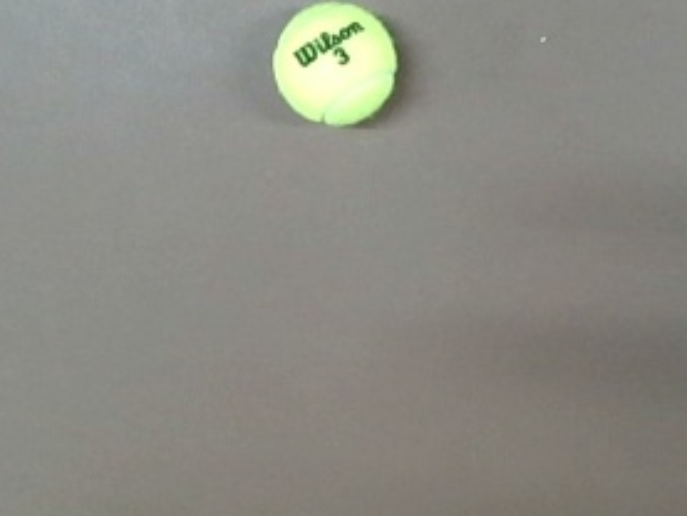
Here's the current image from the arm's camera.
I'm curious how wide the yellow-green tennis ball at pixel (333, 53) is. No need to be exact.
7 centimetres
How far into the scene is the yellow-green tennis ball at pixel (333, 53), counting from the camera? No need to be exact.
52 centimetres
